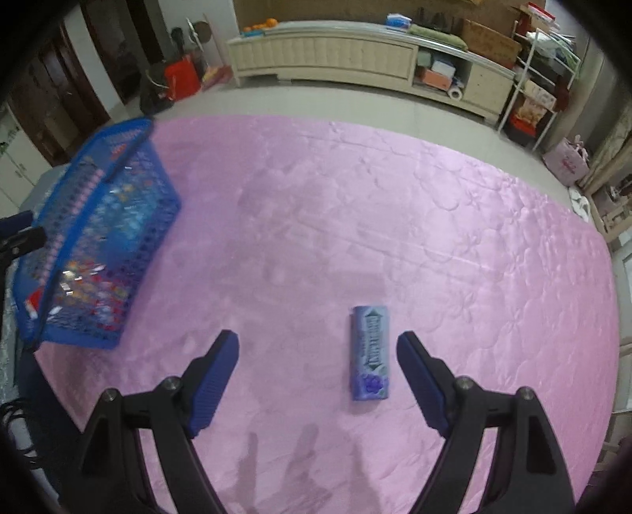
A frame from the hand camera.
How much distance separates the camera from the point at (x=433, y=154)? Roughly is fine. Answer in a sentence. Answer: The point at (x=433, y=154) sits 11 in from the camera.
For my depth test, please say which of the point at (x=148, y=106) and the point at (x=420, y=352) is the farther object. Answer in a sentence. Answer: Between the point at (x=148, y=106) and the point at (x=420, y=352), the greater distance from the camera belongs to the point at (x=148, y=106).
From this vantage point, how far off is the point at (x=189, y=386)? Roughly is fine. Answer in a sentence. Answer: The point at (x=189, y=386) is at a depth of 3 in.
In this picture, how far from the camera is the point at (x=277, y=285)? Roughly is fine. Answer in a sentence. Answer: Relative to the camera, the point at (x=277, y=285) sits at a depth of 9 in.
